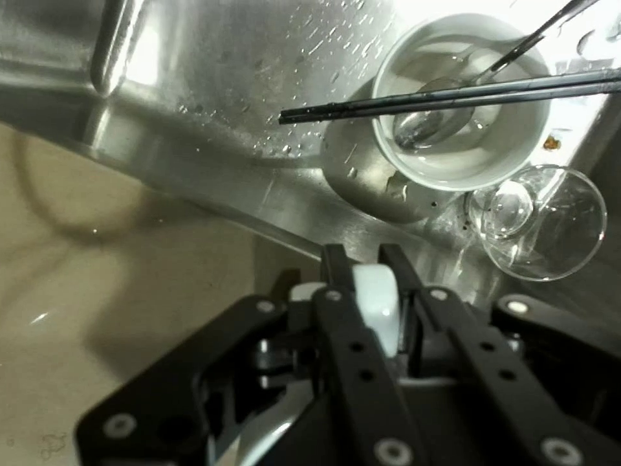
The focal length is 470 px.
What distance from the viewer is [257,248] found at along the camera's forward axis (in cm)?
20.8

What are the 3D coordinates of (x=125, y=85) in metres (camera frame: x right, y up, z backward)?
(-0.149, 0.119, -0.373)

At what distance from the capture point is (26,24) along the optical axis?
27.6cm

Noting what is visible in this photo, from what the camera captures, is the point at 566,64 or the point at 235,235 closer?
the point at 235,235

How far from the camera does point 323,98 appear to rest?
1.240 ft

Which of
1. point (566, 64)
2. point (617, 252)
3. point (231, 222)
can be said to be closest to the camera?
point (231, 222)

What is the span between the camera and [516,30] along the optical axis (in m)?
0.294

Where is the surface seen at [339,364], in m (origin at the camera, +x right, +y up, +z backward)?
(0.005, -0.025, -0.092)

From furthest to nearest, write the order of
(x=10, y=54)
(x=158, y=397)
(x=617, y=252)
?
(x=617, y=252) > (x=10, y=54) > (x=158, y=397)

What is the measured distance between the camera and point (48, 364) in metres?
0.224

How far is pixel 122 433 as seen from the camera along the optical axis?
0.079m

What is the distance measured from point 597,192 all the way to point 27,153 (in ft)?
1.189

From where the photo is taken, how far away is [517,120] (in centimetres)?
32.8

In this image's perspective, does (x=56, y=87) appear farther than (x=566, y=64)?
No

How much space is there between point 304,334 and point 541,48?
26.1cm

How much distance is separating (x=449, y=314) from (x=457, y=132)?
0.898ft

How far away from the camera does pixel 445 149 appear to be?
37.0cm

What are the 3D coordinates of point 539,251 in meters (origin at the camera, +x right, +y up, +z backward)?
(0.175, -0.014, -0.377)

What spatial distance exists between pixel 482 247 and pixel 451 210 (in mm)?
40

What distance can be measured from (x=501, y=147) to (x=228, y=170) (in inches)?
7.99

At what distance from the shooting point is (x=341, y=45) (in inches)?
14.59

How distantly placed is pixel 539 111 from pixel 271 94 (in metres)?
0.191

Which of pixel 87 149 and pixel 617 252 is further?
pixel 617 252
